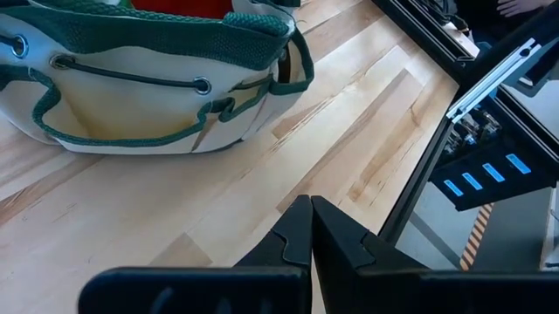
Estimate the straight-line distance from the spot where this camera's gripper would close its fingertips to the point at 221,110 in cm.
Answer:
10.2

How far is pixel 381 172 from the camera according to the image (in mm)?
328

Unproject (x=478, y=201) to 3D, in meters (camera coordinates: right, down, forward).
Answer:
(0.407, 0.088, 0.579)

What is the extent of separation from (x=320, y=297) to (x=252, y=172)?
0.123 metres

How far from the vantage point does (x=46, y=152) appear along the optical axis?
0.202 metres

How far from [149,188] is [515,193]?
0.621 meters

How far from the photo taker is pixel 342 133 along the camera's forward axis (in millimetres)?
330

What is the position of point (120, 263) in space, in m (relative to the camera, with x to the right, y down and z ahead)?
(-0.110, 0.071, 0.191)

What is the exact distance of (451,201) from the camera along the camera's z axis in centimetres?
62.0

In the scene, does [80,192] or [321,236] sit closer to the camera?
[321,236]

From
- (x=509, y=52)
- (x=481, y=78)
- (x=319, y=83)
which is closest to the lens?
(x=319, y=83)

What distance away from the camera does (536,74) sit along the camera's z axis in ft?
4.957

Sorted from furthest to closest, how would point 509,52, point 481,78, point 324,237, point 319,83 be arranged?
point 481,78 → point 509,52 → point 319,83 → point 324,237

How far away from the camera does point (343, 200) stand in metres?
0.290

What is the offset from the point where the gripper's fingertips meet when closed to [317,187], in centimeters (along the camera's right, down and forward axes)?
(2.6, 1.0, 17.3)

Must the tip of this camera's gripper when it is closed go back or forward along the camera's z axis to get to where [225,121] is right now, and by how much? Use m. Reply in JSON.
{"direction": "forward", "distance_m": 0.088}

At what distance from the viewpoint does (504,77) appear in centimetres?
41.7

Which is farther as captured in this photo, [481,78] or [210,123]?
[481,78]

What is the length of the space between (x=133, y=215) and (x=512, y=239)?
7.041ft

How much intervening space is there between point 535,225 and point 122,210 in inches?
96.56

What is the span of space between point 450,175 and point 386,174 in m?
0.346

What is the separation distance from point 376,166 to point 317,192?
93mm

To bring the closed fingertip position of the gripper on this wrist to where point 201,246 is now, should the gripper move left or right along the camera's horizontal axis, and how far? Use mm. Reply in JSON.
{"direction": "left", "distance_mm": 72}

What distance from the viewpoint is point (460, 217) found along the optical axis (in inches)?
63.14

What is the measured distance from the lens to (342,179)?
11.85 inches

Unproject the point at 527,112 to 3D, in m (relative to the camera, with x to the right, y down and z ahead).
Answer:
(0.441, -0.083, 0.502)

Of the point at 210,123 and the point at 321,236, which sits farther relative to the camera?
the point at 210,123
